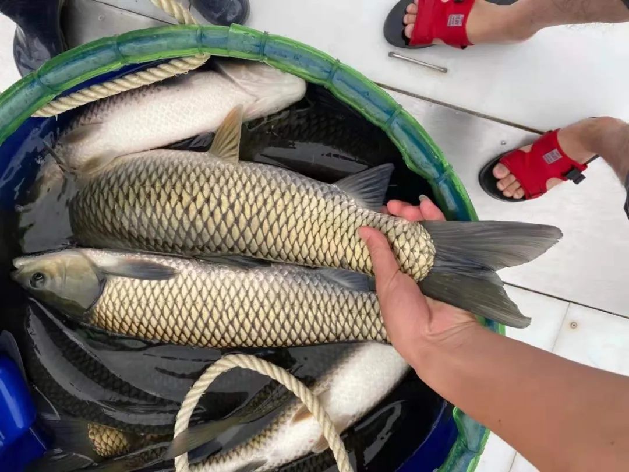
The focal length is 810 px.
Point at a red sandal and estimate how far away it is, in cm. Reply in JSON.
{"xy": [533, 168], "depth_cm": 142.3}
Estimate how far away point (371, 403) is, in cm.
138.1
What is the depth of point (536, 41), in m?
1.45
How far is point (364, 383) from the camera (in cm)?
136.5
